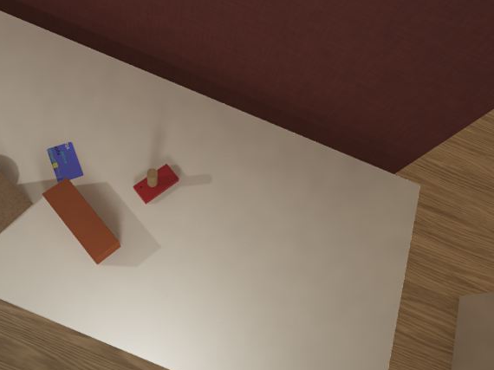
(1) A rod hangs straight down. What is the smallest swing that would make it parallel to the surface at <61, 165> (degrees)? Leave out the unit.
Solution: 90
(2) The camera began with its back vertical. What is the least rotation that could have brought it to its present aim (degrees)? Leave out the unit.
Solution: 66
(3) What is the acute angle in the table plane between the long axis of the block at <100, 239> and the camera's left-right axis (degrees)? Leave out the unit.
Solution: 47
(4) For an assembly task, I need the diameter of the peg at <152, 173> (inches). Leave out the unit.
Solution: 0.9
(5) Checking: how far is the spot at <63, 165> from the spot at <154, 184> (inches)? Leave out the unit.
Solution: 8.0
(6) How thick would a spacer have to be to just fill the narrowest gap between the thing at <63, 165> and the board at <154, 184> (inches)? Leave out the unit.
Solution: 4.4
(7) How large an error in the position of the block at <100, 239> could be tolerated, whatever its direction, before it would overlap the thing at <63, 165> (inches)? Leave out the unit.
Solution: 0.6
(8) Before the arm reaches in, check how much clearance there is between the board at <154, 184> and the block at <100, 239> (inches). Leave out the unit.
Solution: 3.7
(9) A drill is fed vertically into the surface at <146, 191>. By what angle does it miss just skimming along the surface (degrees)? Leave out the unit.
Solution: 88
